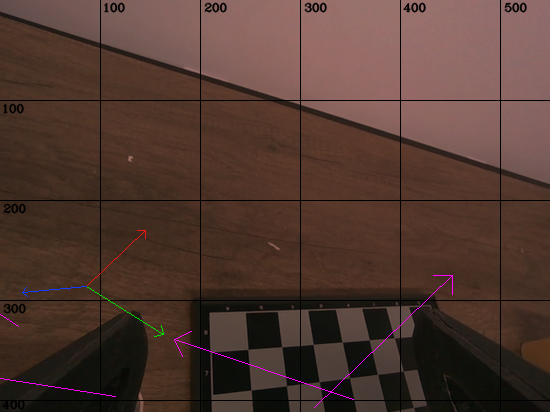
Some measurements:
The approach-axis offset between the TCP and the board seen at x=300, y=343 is 15.6 centimetres.
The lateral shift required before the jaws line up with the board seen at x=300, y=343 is 2.0 centimetres to the right.
